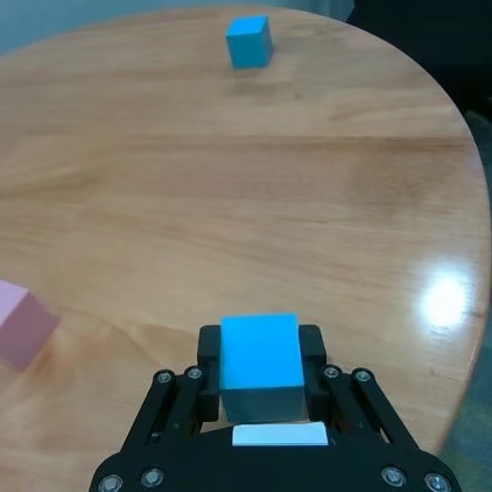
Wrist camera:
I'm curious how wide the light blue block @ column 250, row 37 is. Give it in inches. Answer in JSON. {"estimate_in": 1.4}
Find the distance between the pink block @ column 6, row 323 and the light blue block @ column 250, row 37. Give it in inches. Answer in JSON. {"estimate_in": 10.7}
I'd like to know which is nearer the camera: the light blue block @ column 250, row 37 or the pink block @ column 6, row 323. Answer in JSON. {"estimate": "pink block"}
